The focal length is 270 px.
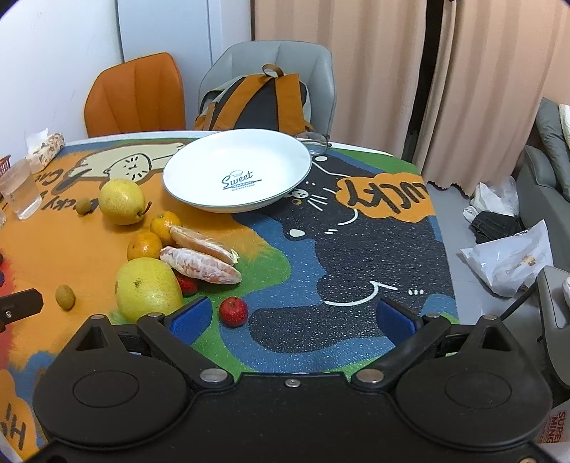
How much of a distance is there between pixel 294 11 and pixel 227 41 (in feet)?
1.63

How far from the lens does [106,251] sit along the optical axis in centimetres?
28.3

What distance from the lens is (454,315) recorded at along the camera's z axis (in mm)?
230

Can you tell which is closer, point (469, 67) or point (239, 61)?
point (239, 61)

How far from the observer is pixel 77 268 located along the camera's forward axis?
0.26 m

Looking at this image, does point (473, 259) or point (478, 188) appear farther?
point (478, 188)

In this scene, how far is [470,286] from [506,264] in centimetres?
23.6

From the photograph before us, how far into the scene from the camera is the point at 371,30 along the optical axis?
1041 mm

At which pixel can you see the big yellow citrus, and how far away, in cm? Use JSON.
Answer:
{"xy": [148, 289], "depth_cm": 18.7}

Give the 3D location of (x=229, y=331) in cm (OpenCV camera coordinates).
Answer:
(-5.6, 8.7, 22.4)

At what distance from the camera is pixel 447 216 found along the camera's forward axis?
148.0cm

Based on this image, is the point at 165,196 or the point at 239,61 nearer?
the point at 165,196

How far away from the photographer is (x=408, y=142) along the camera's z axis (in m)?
1.55

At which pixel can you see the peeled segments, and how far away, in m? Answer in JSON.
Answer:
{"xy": [200, 264], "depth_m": 0.225}

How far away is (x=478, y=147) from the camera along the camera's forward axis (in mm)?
1340

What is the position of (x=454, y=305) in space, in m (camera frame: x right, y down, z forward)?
(0.173, 0.075, 0.240)

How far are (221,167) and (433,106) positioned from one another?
1.40 metres

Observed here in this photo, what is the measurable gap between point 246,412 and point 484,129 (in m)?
1.83

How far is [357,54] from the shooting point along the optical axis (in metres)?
1.18
